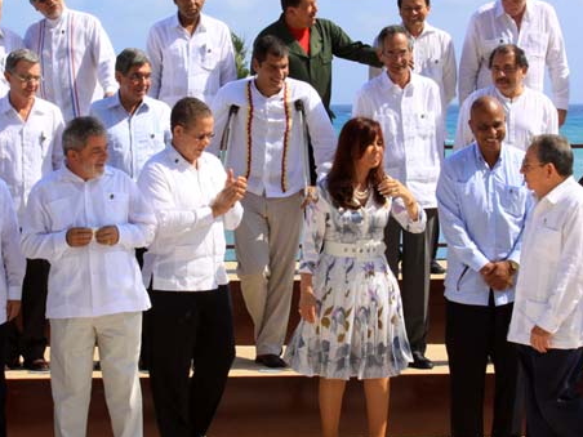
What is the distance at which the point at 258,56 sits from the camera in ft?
21.7

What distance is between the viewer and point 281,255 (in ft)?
22.2

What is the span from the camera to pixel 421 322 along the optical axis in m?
6.73

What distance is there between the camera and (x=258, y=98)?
6694 mm

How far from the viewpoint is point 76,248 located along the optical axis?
565cm

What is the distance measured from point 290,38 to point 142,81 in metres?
0.95

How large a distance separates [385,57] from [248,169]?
0.86m

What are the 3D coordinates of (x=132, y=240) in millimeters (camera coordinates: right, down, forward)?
(-647, 89, 5643)

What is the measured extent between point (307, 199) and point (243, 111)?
91 centimetres

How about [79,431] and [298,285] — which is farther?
[298,285]

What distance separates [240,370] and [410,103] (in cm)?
154

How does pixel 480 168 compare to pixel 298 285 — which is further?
pixel 298 285

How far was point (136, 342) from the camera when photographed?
18.9 ft

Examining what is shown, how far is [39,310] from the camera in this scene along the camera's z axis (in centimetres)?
650

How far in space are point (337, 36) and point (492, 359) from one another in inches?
76.1

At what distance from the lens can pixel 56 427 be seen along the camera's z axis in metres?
5.80

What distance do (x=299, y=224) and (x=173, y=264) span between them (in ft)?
3.52

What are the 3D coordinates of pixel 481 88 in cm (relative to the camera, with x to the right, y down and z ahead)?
(97, -67, 715)

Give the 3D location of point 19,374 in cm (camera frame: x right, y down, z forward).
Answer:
(-126, 72, 642)

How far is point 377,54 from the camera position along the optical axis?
277 inches

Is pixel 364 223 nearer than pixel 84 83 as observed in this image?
Yes
